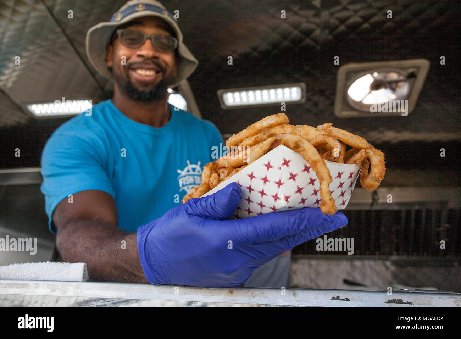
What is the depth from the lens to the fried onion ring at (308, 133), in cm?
36.3
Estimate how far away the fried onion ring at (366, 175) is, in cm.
37.0
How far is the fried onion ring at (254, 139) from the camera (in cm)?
37.1
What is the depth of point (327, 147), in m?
0.341
